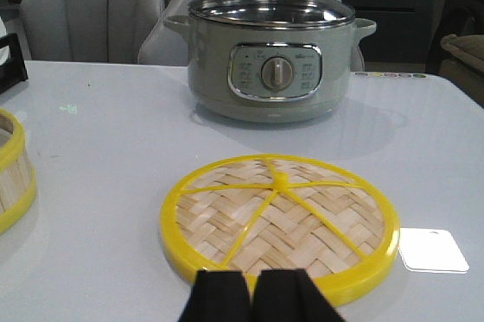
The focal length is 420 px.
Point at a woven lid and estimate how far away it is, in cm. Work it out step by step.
Location: (251, 214)
Endpoints: (164, 205), (396, 244)
Size in the image = √((396 - 164)² + (244 - 205)²) = 235 px
True size ≈ 20.9 cm
Distance from the camera = focal length · true size / size in the image = 420 · 20.9 / 235 = 37.4 cm
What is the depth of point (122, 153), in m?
0.529
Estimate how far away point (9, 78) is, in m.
0.712
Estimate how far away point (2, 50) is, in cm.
69.6
